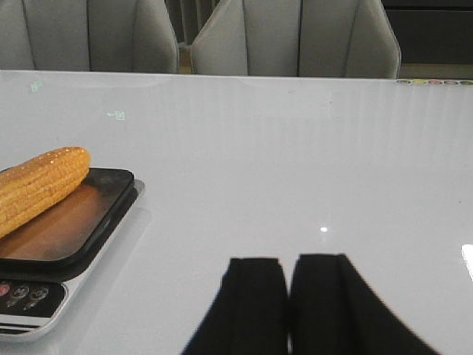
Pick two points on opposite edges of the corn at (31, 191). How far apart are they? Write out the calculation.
Real size ≈ 4.2 cm
Opposite edges: (16, 167), (43, 210)
Size in pixels = √((43 - 16)² + (210 - 167)²) = 51 px
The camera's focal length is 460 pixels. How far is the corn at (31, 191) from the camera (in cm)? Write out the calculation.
Depth = focal length × real size / size in pixels = 460 × 4.2 / 51 = 37.9 cm
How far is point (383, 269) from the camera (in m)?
0.39
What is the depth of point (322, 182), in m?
0.52
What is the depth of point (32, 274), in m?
0.34
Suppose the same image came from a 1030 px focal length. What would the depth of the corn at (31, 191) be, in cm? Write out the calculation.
Depth = focal length × real size / size in pixels = 1030 × 4.2 / 51 = 84.8 cm
